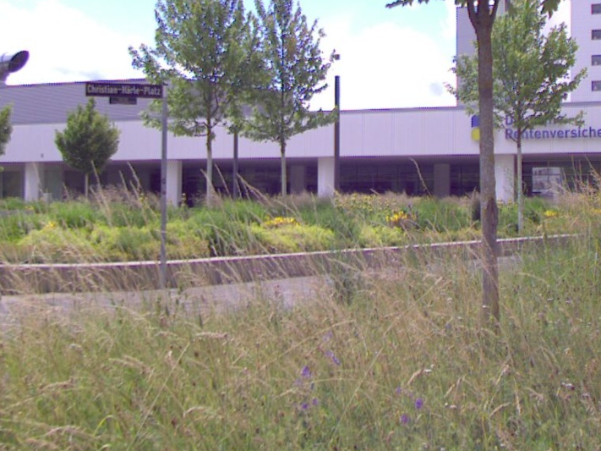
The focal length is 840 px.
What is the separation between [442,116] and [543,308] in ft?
122

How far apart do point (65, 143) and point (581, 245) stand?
36668mm

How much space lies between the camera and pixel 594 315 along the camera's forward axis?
20.9 feet

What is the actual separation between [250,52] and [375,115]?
25.3m

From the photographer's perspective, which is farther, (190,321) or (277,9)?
(277,9)

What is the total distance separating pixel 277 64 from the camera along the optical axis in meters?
22.2

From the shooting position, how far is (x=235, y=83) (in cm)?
2015

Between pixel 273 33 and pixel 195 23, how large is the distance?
11.8ft

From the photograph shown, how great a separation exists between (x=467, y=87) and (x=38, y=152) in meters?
37.2

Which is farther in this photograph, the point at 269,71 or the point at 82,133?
the point at 82,133

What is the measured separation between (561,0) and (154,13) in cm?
1706

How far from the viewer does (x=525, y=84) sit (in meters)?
20.0

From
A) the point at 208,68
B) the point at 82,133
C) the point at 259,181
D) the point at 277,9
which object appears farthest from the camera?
the point at 259,181

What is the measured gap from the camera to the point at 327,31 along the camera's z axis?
2302 cm

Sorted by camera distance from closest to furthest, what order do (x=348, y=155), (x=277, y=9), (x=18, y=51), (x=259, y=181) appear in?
(x=277, y=9) → (x=348, y=155) → (x=259, y=181) → (x=18, y=51)

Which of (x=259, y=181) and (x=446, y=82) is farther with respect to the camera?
(x=259, y=181)

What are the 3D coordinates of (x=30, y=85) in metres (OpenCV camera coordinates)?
(-20.14, -10.11, 63.16)

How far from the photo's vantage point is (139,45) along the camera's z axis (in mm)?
20182

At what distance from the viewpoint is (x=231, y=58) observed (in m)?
19.2

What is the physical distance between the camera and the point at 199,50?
19867 millimetres

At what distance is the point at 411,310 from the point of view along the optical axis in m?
6.91

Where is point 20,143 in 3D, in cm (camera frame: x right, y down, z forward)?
(-1731, -491, 5262)

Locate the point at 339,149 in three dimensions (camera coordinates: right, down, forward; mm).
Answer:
(2119, -3974, 45372)
